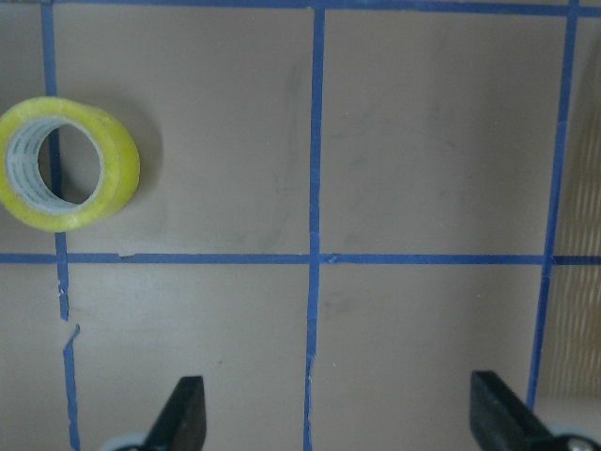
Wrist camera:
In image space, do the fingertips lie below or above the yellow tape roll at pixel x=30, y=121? The fingertips appear below the yellow tape roll at pixel x=30, y=121 in the picture.
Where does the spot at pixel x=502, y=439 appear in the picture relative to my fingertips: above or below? The spot at pixel x=502, y=439 appears below the fingertips in the picture.
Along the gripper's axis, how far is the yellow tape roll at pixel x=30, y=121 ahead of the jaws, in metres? Looking down the gripper's axis, the fingertips are behind the yellow tape roll at pixel x=30, y=121 by 0.210m.
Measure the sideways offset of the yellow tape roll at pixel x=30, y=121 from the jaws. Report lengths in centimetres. Taken left-right from the claw, the yellow tape roll at pixel x=30, y=121 is located 23.8cm left.
